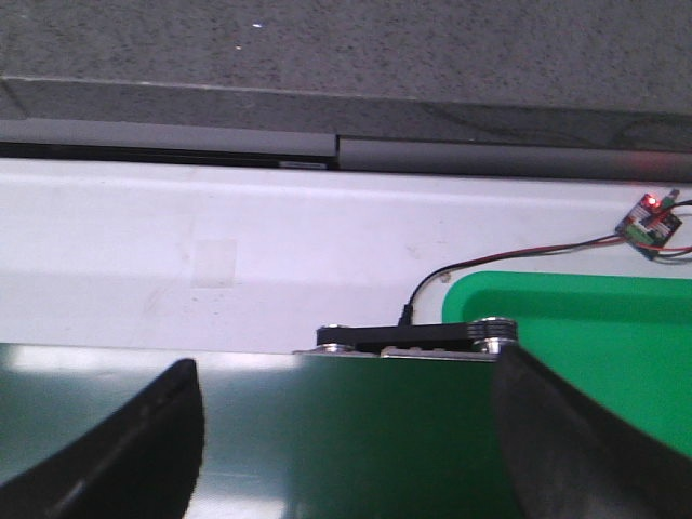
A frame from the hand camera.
What distance separates the surface at <91, 138> from the camera in centimeters? Roughly is fine.
=> about 42cm
quick q: the surface at <136, 321> farther from cam than the surface at <514, 335>? (yes/no)
=> yes
Which is farther from the spot the photo was taken from, the surface at <276, 225> or the surface at <157, 95>?
=> the surface at <276, 225>
Is it more than 60cm from the camera to the surface at <318, 497>? (yes/no)
=> no
Looking at this photo, what's the depth of the surface at <101, 242> in centimeters? Roughly is fine.
=> about 40cm
